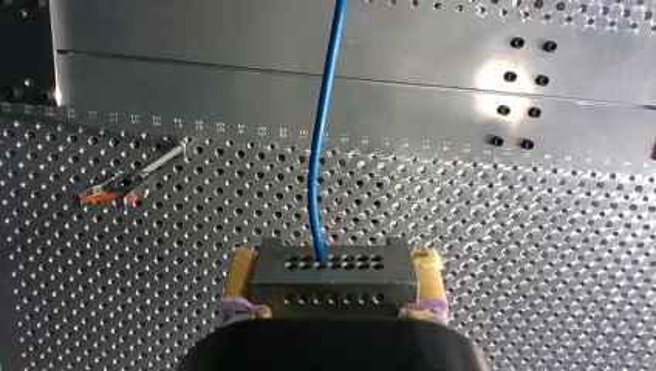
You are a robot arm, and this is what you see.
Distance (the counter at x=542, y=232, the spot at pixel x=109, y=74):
0.45 m
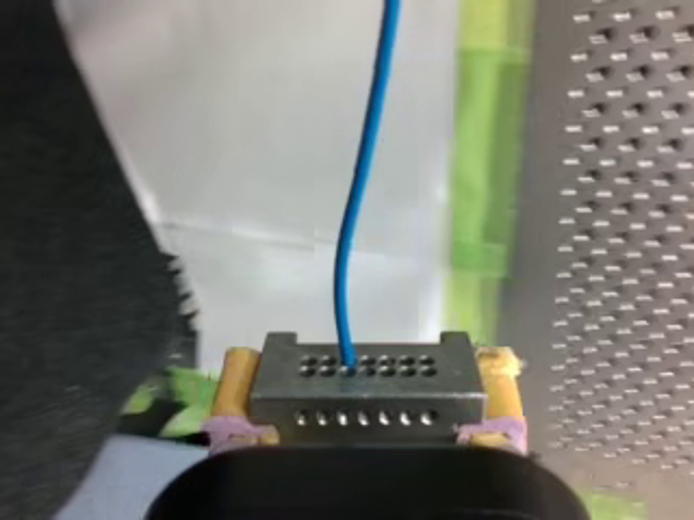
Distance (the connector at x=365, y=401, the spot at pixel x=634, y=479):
0.46 m
